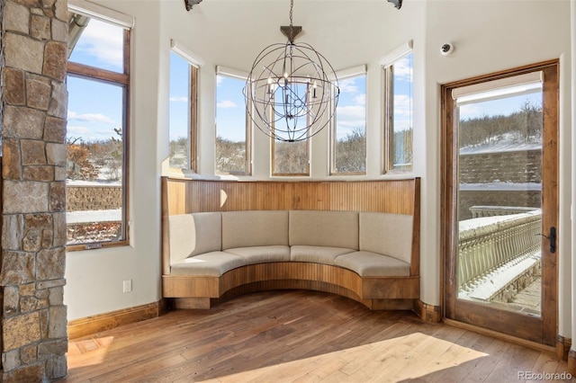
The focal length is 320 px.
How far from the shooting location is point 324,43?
456cm

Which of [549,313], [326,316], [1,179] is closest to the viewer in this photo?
[1,179]

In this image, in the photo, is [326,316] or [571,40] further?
[326,316]

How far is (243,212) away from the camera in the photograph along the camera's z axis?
445cm

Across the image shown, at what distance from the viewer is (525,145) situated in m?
2.79

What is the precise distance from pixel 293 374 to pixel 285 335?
0.61 metres

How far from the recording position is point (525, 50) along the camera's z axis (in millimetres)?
2648

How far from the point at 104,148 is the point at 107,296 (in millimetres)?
1400

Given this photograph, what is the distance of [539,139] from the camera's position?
2707 millimetres

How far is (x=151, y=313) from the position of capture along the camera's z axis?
128 inches

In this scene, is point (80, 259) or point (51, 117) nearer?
point (51, 117)

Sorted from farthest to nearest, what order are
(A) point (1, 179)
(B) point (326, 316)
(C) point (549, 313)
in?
1. (B) point (326, 316)
2. (C) point (549, 313)
3. (A) point (1, 179)

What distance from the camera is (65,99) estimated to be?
90.9 inches

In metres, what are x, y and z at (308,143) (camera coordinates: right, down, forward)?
(0.31, -0.73, 4.79)

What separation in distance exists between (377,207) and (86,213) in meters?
3.24

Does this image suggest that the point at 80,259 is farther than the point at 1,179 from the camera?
Yes

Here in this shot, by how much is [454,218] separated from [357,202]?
135 cm

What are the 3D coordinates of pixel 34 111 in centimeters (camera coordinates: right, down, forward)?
(-172, -55, 215)

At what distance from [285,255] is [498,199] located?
241 cm

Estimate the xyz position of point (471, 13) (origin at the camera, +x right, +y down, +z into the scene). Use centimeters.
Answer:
(169, -164, 292)

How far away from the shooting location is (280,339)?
2811mm

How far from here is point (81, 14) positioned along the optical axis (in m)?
2.87

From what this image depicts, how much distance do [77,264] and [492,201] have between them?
3808 millimetres
